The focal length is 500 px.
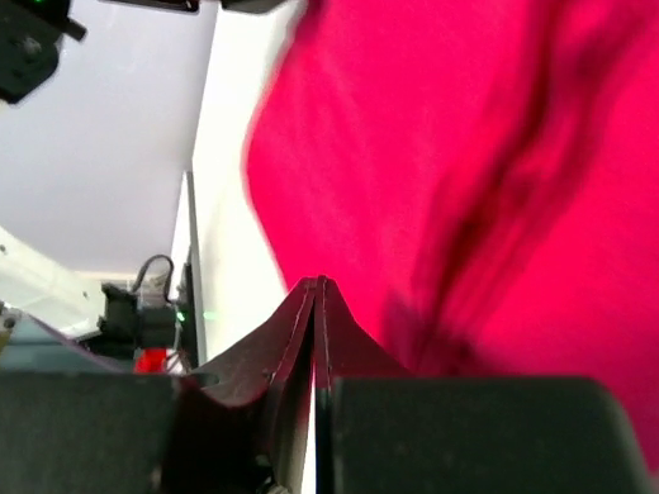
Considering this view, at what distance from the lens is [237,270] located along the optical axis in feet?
1.516

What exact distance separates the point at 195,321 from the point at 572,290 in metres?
0.592

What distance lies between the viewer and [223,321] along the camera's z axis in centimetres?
51.3

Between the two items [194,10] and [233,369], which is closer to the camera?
[233,369]

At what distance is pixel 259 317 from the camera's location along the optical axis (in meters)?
0.384

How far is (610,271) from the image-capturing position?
107 mm

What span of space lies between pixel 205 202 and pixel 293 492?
24.75 inches

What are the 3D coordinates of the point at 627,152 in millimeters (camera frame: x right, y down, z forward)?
(64, -20, 103)

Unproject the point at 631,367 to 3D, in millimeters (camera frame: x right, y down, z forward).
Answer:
(64, 26, 103)

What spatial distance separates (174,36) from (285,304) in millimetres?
722

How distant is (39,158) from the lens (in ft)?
2.714

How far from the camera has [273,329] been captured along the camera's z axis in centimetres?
9.9

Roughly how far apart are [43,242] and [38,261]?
1.511 feet

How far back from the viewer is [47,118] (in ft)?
2.558

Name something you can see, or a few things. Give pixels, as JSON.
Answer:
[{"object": "shirt", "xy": [503, 112]}]

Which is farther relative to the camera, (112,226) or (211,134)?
(112,226)

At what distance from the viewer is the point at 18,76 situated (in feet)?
1.029
